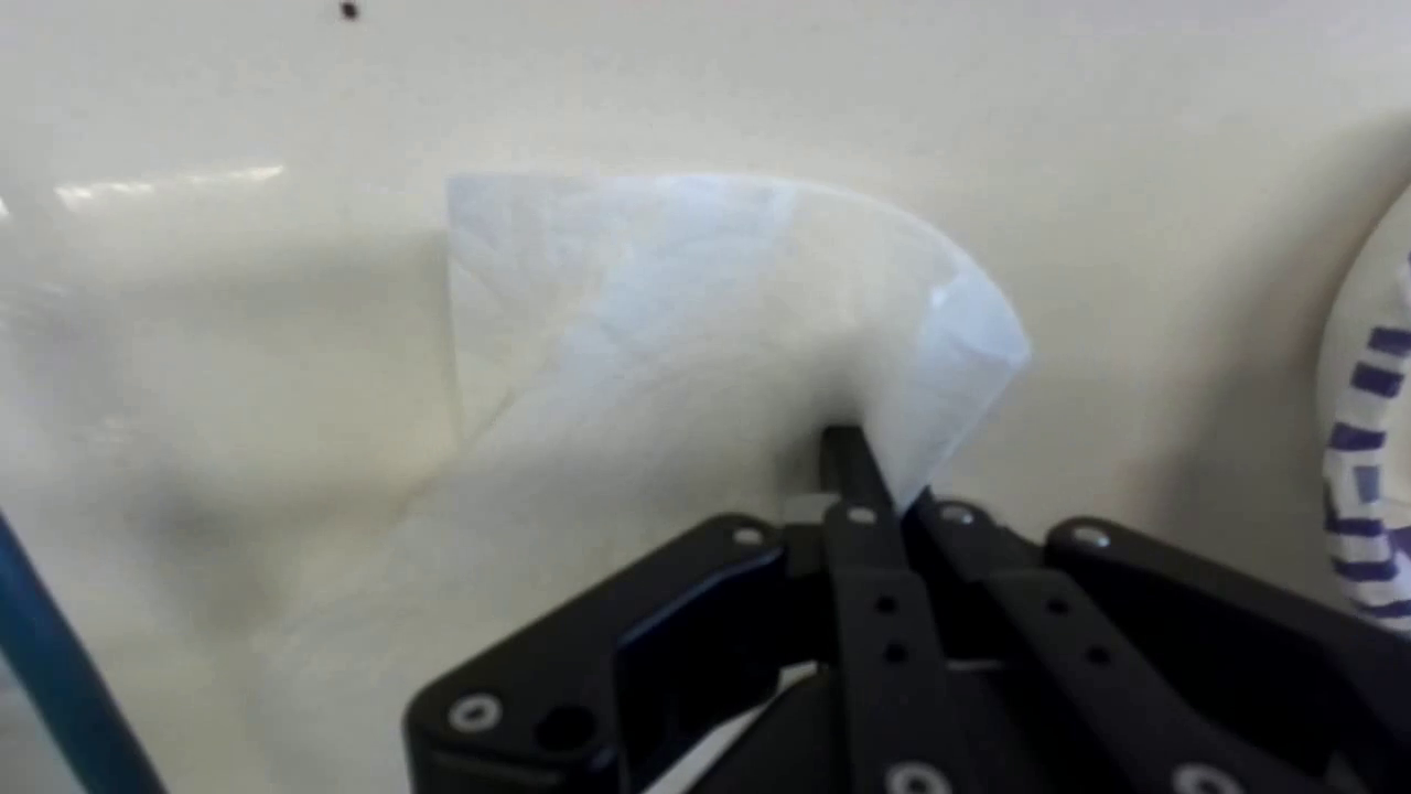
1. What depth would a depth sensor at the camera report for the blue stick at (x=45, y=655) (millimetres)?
about 121 millimetres
